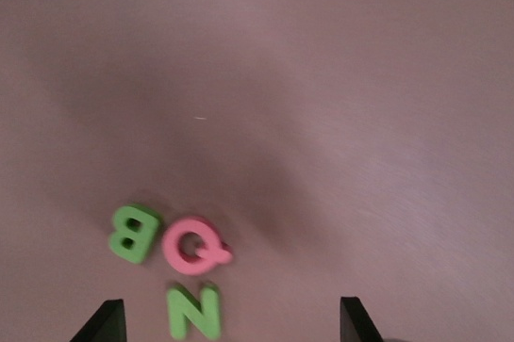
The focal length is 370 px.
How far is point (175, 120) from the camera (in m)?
0.205
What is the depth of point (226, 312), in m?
0.218
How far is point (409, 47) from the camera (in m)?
0.192
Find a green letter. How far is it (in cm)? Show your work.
Location: (203, 314)
Edges: (169, 311), (219, 311)
Apparent size = 219 - 169 = 50 px
Actual size ≈ 3.0 cm
Distance = focal length × actual size / apparent size = 370 × 3.0 / 50 = 22.2 cm
